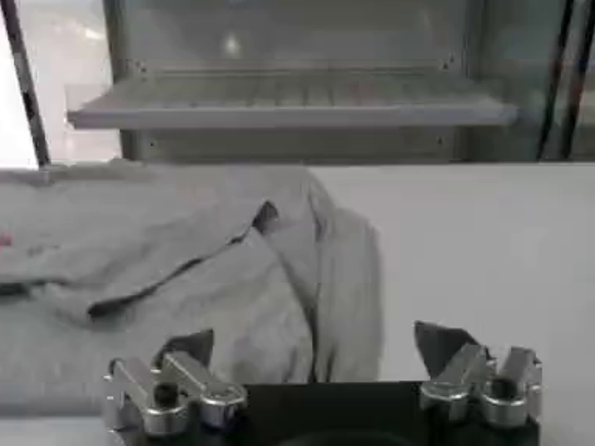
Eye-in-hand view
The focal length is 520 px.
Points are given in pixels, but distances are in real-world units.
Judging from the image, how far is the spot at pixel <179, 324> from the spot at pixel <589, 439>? roughly 8.1 inches
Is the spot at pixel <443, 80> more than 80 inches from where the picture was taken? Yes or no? no
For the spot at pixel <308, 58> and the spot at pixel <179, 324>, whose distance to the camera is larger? the spot at pixel <308, 58>
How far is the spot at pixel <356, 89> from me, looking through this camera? roughly 45.7 inches
